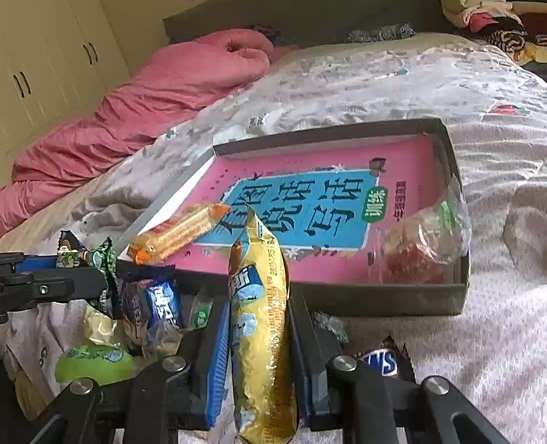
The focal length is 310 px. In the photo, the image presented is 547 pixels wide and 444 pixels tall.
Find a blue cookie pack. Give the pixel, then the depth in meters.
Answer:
(157, 306), 0.200 meters

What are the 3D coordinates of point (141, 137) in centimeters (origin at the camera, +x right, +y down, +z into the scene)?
(-35.4, -22.9, 75.2)

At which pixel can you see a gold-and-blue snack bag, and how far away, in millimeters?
(262,326), 104 millimeters

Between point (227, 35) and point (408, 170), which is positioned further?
point (227, 35)

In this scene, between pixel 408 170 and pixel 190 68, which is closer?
pixel 408 170

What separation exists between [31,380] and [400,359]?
1.085 ft

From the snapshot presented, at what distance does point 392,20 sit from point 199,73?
145.2 cm

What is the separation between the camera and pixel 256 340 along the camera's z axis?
0.329 feet

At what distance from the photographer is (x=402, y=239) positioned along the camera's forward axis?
160mm

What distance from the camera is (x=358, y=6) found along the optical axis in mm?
1551

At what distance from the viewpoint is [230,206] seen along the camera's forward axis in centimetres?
33.0

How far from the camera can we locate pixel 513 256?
0.17 meters

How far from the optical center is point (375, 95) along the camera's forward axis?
0.54 metres

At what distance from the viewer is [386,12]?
1.50 m

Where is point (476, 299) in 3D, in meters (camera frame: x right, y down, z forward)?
(0.125, 0.047, 0.154)

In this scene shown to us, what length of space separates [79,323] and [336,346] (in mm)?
251

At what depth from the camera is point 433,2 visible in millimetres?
1344

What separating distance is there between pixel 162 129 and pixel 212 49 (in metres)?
0.29

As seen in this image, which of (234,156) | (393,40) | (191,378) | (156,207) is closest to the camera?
(191,378)
